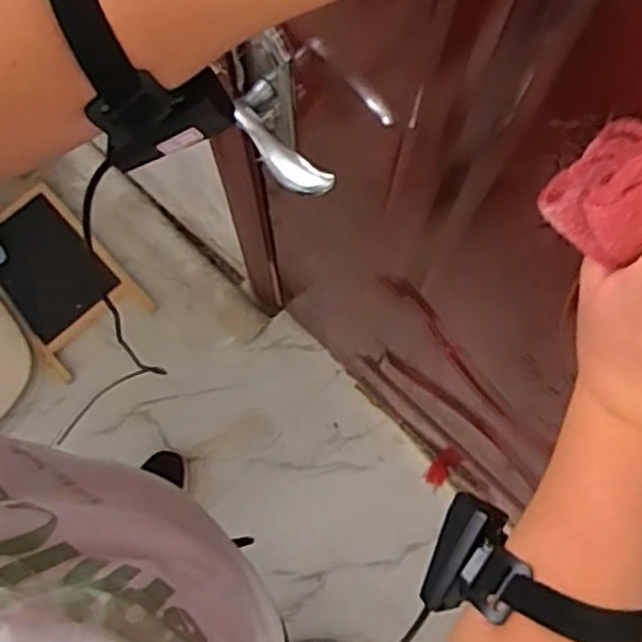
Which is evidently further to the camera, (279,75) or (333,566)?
(333,566)

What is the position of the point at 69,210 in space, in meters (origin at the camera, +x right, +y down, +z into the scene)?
(-0.568, -0.249, 1.689)

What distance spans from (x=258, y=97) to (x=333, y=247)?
0.936m

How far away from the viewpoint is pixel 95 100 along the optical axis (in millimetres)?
343

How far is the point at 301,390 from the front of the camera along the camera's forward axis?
1.603 meters

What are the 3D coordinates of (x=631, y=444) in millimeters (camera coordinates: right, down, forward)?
(161, 64, 387)

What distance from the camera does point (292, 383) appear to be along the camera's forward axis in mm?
1607

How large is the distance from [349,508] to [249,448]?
9.67 inches

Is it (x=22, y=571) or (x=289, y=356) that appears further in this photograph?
(x=289, y=356)

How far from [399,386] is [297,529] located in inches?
16.41

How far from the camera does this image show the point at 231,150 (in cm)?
106.9

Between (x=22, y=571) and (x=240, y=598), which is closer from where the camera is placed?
(x=22, y=571)

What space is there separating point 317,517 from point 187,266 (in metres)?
0.609

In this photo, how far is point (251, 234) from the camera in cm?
123.6

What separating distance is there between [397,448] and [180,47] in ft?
4.239

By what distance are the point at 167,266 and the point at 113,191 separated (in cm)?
20.0

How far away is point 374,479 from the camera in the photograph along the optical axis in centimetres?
154.5

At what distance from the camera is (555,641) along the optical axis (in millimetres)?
373

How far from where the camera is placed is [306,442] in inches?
62.21

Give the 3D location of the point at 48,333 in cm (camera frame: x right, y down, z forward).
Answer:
(-58.3, 2.8, 160.0)

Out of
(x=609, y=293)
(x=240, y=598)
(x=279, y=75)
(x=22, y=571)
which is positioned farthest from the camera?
(x=279, y=75)

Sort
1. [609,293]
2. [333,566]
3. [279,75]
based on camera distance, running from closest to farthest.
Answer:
[609,293] < [279,75] < [333,566]

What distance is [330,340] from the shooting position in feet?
5.353
